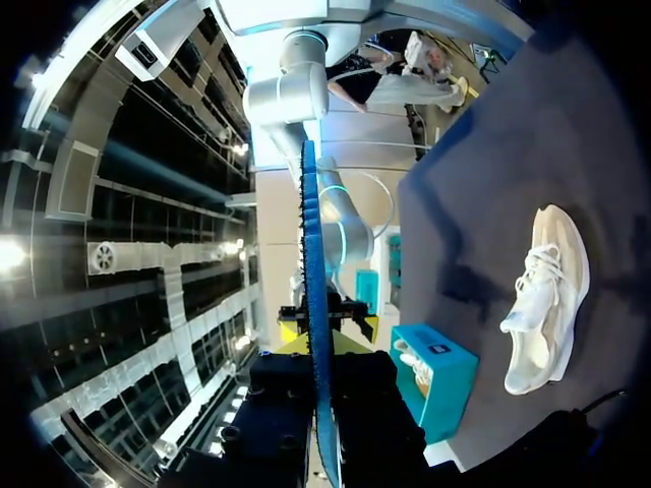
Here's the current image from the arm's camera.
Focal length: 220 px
<question>Depth of the spot at (263, 202) from the viewer?</question>
<answer>About 7.2 feet.</answer>
<question>How far into the scene is the spot at (417, 146), counting from the camera?</question>
<answer>About 6.7 feet.</answer>
<question>Need the closer of the spot at (151, 350) and the spot at (175, 364) to the camera.</question>
<answer>The spot at (151, 350).</answer>
